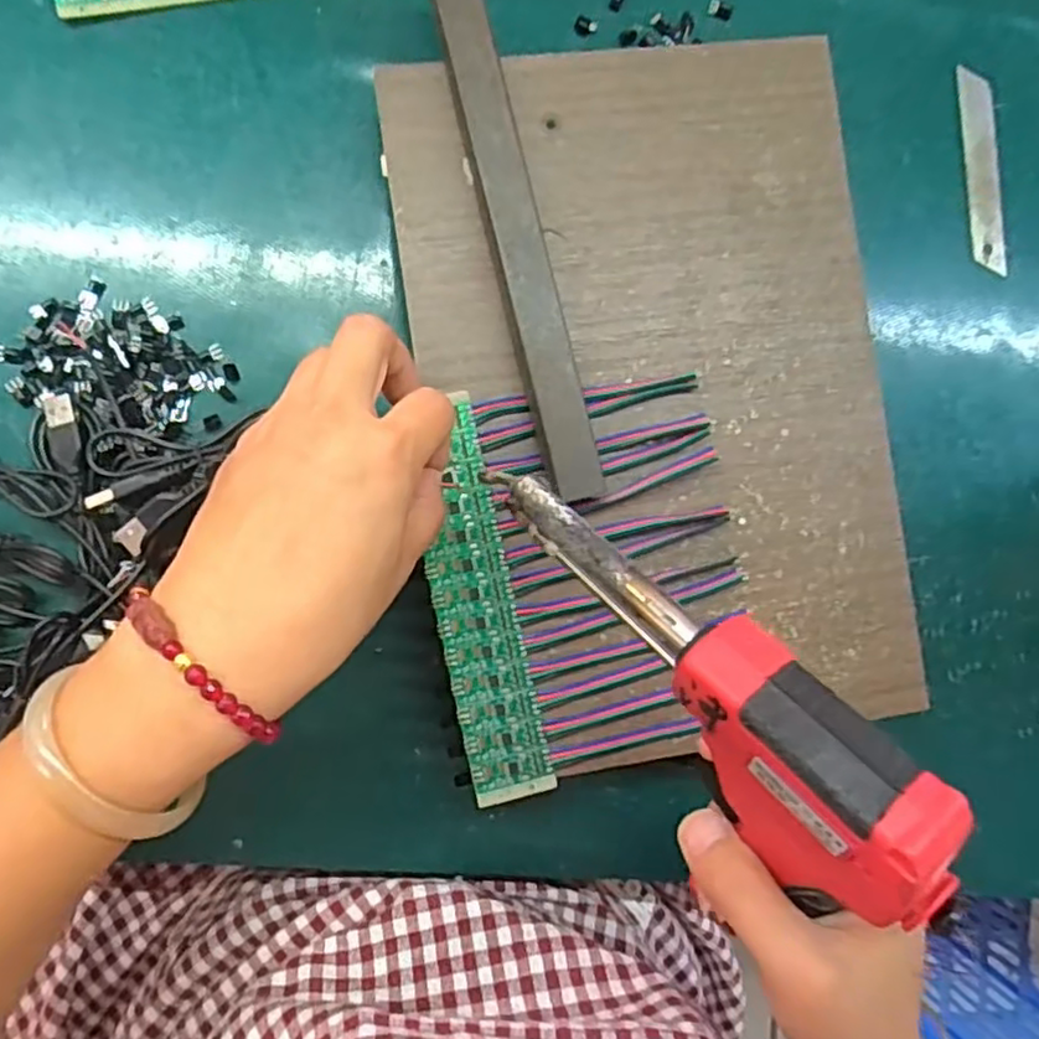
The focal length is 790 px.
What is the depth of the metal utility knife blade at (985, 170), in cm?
39.1
